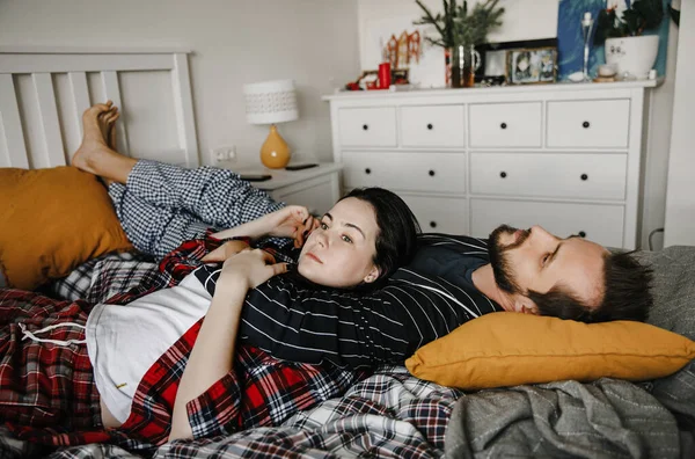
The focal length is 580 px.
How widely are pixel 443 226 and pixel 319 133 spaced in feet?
3.16

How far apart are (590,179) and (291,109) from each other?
4.83ft

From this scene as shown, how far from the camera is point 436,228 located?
3.23 metres

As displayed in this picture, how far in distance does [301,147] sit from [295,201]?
0.73m

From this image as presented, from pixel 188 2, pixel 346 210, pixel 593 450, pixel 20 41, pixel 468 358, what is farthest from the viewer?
pixel 188 2

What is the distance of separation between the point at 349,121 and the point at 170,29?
1.15 meters

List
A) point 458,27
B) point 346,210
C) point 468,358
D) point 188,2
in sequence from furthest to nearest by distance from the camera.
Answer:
point 458,27, point 188,2, point 346,210, point 468,358

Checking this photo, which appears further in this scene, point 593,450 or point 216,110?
point 216,110

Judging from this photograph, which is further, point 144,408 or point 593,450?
point 144,408

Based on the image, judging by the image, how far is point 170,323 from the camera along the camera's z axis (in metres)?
1.22

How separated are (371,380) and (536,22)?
2.66 metres

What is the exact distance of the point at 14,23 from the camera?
76.9 inches

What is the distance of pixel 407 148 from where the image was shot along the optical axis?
3186 millimetres

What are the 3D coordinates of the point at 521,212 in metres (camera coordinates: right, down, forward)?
(0.90, -0.09, 2.97)

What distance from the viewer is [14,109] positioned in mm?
1956

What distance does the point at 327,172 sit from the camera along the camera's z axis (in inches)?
115

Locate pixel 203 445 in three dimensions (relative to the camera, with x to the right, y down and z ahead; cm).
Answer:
(-25, 37, 99)

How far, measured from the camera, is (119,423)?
118 cm

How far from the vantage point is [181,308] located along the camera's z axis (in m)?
1.25

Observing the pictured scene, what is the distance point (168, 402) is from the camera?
44.9 inches

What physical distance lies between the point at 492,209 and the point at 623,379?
204cm

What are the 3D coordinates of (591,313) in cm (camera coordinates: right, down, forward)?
(48, 17, 115)

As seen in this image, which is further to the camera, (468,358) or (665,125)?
(665,125)
